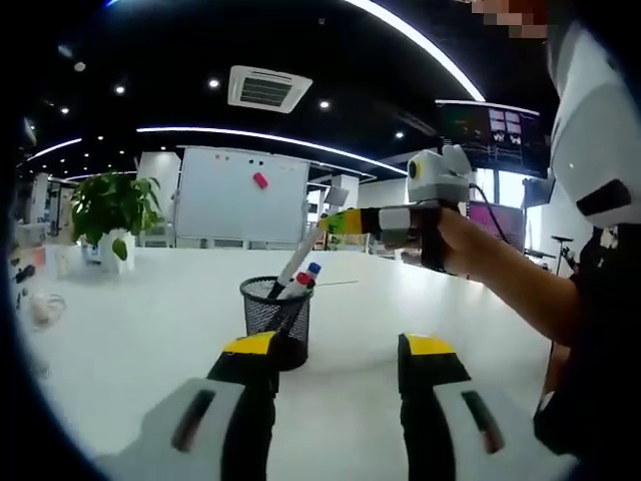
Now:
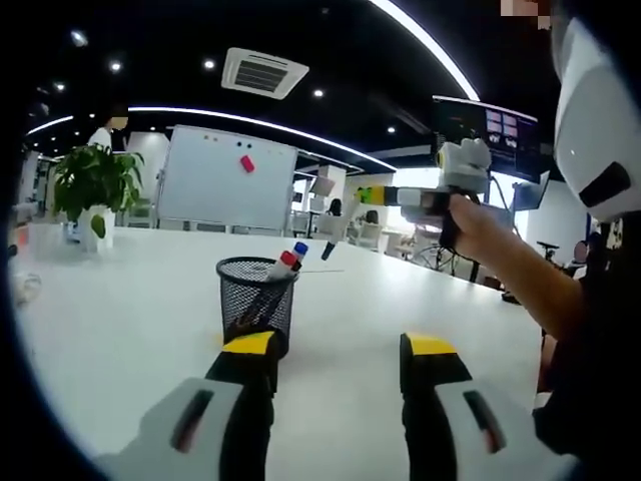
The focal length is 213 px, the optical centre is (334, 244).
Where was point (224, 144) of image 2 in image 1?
[236, 163]
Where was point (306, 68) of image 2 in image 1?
[310, 81]
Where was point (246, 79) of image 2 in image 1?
[252, 95]
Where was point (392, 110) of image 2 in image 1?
[399, 116]
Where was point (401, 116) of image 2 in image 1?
[408, 121]
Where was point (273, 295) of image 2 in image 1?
[292, 310]
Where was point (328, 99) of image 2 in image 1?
[334, 110]
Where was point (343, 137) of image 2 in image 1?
[352, 146]
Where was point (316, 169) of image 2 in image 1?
[330, 179]
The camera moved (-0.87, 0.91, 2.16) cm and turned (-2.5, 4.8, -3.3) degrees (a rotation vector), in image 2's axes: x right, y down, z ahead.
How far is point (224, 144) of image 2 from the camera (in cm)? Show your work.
Match in image 1: (236, 163)
Lens distortion: too large to triangulate
Estimated depth ≈ 111.5 cm
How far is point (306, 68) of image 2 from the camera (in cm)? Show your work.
Match in image 1: (310, 81)
Lens distortion: too large to triangulate
Estimated depth ≈ 174.6 cm
